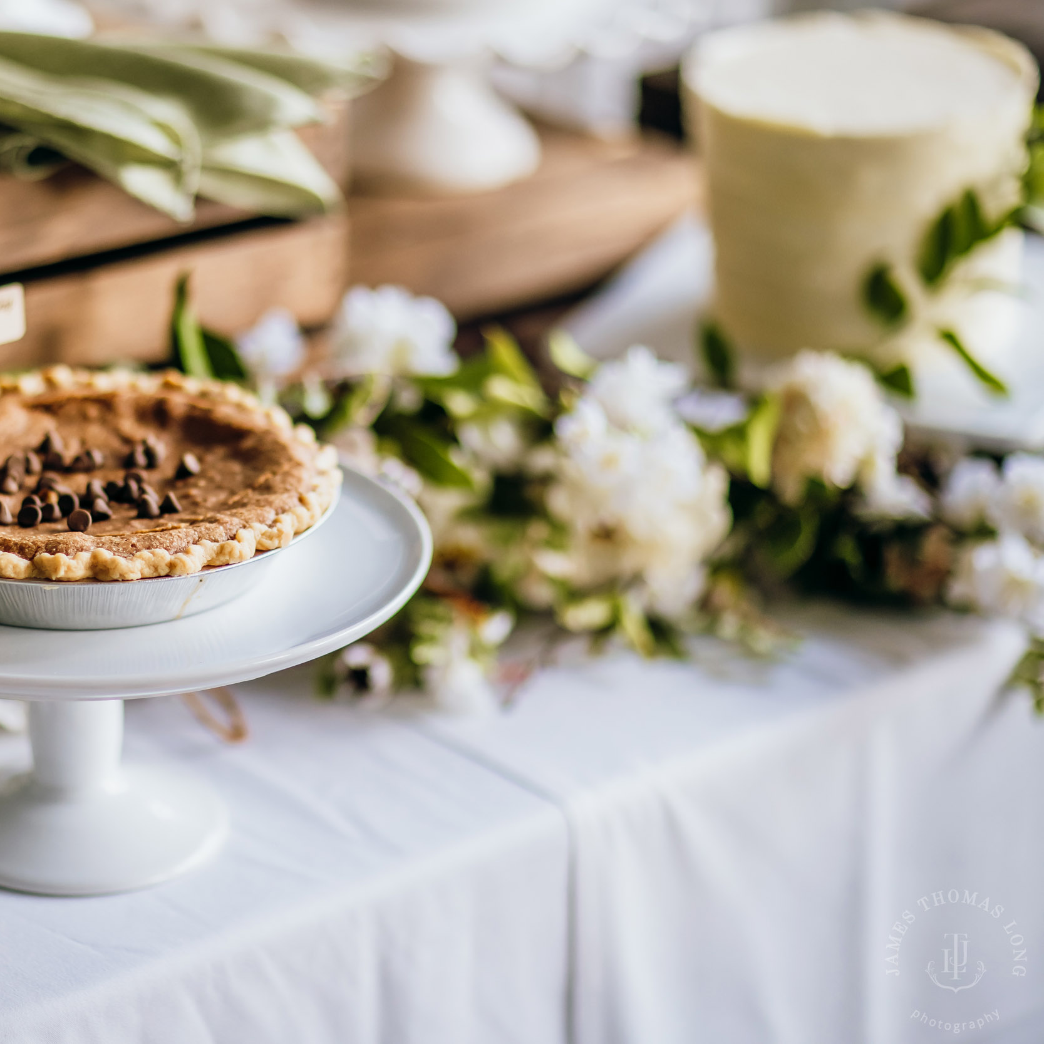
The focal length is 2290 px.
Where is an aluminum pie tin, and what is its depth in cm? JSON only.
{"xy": [77, 595], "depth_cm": 94.8}
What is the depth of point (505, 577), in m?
1.243
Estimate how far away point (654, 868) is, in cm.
114.3
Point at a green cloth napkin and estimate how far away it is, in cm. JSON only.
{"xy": [109, 111], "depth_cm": 116.4}
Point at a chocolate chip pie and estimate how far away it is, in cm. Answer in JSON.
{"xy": [78, 475], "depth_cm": 105.0}
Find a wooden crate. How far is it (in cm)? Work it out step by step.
Location: (528, 224)
Endpoints: (349, 271), (700, 180)
Apparent size = √((700 − 349)² + (271 − 180)²) = 363 px
Real size ≈ 24.4 cm
Depth = focal length × real size / apparent size = 2290 × 24.4 / 363 = 153.9 cm
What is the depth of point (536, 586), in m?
1.243
